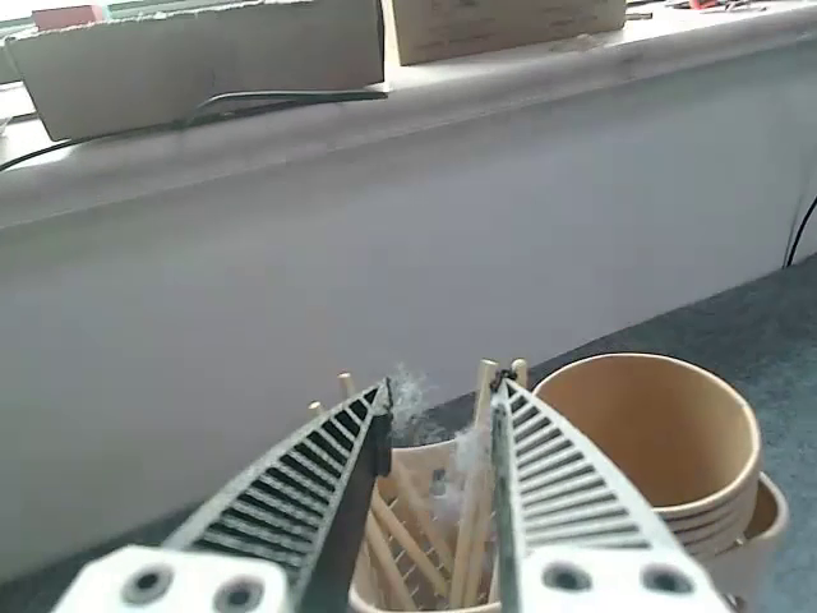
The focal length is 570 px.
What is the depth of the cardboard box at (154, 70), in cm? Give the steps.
Real size ≈ 17.8 cm
Edge pixels: (28, 89), (382, 36)
Apparent size = √((382 − 28)² + (89 − 36)²) = 358 px
Distance = focal length × real size / apparent size = 570 × 17.8 / 358 = 28.3 cm
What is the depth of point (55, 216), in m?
0.309
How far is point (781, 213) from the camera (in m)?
0.579
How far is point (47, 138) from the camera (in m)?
0.295
